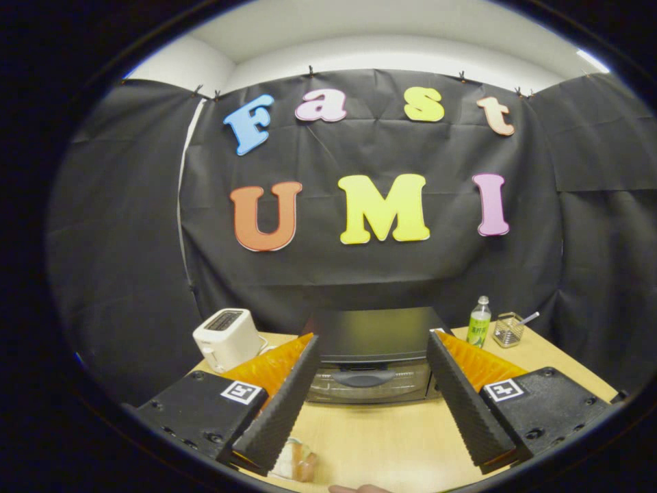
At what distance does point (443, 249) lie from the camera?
2.508 ft

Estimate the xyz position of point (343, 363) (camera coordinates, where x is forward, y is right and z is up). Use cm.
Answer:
(32.6, 1.5, -22.9)

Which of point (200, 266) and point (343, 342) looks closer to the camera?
point (343, 342)

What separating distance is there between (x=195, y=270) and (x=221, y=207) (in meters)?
0.34

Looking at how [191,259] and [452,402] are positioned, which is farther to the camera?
[191,259]

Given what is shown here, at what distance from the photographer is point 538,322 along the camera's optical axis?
2.184ft

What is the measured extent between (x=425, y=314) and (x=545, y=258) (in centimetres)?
81.6

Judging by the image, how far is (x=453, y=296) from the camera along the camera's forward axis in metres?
0.77

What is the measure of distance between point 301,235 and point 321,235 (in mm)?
79

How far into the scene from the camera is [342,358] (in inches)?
13.32

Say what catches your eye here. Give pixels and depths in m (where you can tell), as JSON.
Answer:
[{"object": "food", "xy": [296, 460]}, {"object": "green-labelled bottle", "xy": [479, 322], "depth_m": 0.459}, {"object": "white toaster", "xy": [227, 337], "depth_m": 0.472}, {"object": "small clear holder", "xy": [508, 329]}, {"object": "toaster oven", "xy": [369, 355], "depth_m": 0.338}, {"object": "worktop", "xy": [382, 437]}]

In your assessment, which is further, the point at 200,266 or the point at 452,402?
the point at 200,266

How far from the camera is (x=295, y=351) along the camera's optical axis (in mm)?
119

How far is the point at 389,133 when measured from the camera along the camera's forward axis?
79.0cm

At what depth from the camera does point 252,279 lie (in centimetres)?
85.3

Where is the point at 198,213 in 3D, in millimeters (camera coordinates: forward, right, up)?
(845, -595, 163)

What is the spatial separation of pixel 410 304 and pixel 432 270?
17.3 centimetres

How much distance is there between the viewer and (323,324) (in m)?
0.47
